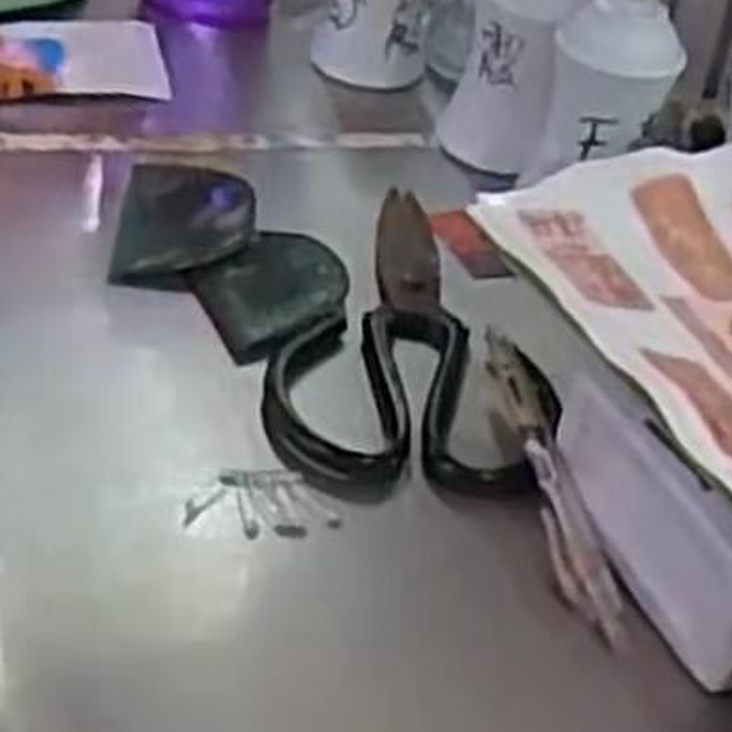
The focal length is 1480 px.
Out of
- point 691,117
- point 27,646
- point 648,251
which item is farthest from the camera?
point 691,117

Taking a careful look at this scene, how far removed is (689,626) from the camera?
1.472ft

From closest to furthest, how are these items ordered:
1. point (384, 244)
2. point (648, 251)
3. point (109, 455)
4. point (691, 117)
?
point (109, 455)
point (648, 251)
point (384, 244)
point (691, 117)

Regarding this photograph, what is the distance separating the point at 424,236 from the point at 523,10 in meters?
0.11

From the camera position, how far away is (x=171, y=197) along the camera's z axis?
0.61 metres

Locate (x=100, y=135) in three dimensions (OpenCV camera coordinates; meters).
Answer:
(-0.118, -0.102, 0.650)

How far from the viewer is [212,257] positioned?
0.57m

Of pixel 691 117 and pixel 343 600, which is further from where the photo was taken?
pixel 691 117

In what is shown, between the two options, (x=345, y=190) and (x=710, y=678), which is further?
(x=345, y=190)

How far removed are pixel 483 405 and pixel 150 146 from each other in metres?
0.20

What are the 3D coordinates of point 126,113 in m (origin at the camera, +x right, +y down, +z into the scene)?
(-0.110, -0.116, 0.670)

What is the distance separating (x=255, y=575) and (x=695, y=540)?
13.5 centimetres

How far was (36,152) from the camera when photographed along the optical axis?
636mm

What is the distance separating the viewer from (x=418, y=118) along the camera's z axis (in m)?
0.73

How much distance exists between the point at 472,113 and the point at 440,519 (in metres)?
0.27

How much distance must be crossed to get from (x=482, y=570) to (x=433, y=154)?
0.27 m

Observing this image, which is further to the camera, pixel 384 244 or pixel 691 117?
pixel 691 117

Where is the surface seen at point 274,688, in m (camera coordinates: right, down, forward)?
(-0.027, 0.095, 0.441)

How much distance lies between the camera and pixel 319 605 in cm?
46.2

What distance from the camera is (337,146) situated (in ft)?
2.24

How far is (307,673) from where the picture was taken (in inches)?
17.54

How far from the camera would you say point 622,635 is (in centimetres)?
45.5

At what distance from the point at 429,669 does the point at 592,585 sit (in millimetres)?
57
